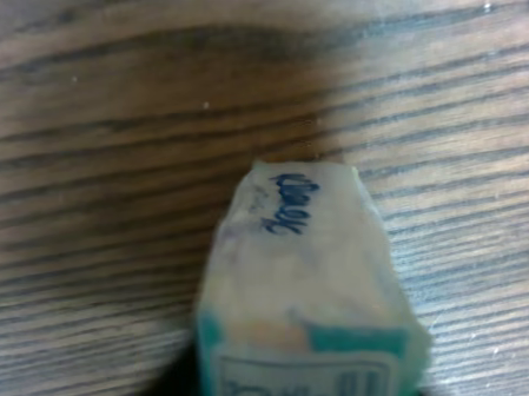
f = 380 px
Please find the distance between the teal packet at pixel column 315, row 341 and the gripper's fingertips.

The gap is 46 millimetres.

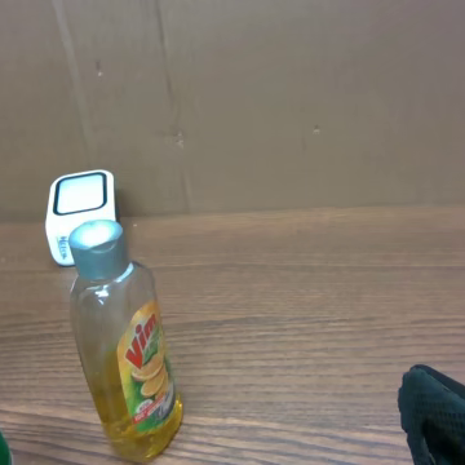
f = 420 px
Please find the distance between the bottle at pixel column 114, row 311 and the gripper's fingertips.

The gap is 154 millimetres.

